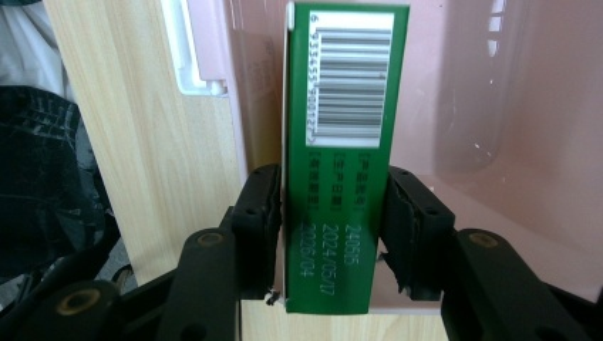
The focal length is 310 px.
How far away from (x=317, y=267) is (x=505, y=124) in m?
0.194

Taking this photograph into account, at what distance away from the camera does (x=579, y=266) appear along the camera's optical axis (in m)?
0.135

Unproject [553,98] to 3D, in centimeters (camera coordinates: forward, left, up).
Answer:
(17.4, -14.3, 4.0)

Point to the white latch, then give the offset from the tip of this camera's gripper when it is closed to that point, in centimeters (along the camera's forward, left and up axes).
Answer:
(187,54), offset (0.3, 5.1, 5.0)

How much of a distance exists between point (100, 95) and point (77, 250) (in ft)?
0.784

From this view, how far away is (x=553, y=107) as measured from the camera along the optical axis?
17.4 centimetres

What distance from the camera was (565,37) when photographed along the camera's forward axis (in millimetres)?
167

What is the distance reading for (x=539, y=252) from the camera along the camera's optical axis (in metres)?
0.148

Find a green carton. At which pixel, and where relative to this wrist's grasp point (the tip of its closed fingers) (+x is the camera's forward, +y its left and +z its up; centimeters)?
(339, 164), offset (-4.1, 0.0, 0.8)

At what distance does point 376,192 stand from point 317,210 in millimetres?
15

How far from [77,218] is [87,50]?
20.9cm

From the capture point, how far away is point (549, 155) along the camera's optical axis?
176mm

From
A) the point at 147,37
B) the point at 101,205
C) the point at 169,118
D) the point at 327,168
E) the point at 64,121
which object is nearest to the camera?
the point at 327,168

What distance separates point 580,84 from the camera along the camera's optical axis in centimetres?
15.6

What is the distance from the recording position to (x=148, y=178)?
255 mm

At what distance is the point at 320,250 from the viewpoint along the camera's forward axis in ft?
0.268

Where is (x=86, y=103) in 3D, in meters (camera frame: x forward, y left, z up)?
(0.235, 0.165, 0.051)

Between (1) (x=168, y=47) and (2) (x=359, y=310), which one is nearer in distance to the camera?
(2) (x=359, y=310)

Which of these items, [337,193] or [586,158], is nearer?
[337,193]
